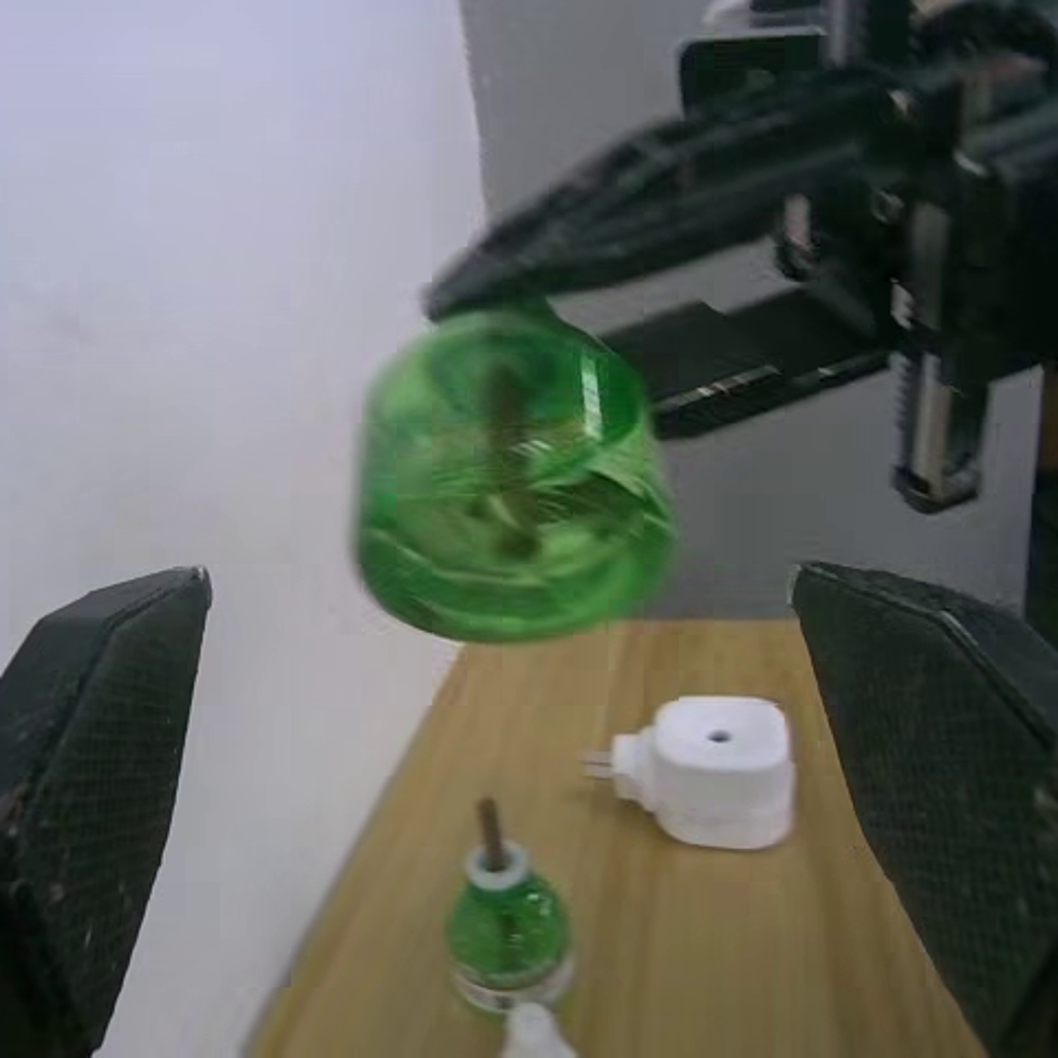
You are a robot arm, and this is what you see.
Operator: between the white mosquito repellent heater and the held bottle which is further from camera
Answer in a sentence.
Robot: I think the white mosquito repellent heater.
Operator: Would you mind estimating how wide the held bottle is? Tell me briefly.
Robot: 43 mm or so.
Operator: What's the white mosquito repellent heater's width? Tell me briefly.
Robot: Best guess: 89 mm.
